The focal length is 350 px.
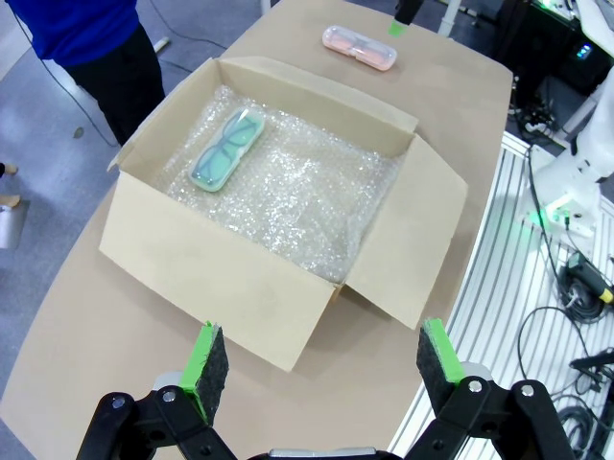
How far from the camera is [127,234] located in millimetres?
452

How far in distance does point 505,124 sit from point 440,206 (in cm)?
33.6

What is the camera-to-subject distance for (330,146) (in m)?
0.56

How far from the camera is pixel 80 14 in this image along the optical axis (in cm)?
52.2

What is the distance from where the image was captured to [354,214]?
52.5 cm

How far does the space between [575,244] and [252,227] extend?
75.8 centimetres

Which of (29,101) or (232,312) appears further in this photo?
(29,101)

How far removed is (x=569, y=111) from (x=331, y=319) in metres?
2.43

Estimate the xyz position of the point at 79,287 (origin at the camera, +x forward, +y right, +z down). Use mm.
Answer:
(479, -370, 84)

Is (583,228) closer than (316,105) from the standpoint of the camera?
No

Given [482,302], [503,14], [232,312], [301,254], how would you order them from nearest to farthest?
[232,312]
[301,254]
[482,302]
[503,14]

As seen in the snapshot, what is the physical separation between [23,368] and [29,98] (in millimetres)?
2440

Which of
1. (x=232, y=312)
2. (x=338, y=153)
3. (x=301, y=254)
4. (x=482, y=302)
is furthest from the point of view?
(x=482, y=302)

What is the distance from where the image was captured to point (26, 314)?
4.307 ft

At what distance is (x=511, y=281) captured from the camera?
0.66 m

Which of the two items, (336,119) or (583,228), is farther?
(583,228)

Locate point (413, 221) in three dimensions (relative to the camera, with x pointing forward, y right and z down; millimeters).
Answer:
(438, 139, -17)

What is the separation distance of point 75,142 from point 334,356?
77.80 inches

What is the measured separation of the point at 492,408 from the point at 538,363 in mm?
684

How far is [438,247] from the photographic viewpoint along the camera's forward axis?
1.482 feet

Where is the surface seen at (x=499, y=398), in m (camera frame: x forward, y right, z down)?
(0.103, 0.070, 0.059)

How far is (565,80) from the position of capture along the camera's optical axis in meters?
1.94

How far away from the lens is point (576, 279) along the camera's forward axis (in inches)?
25.08
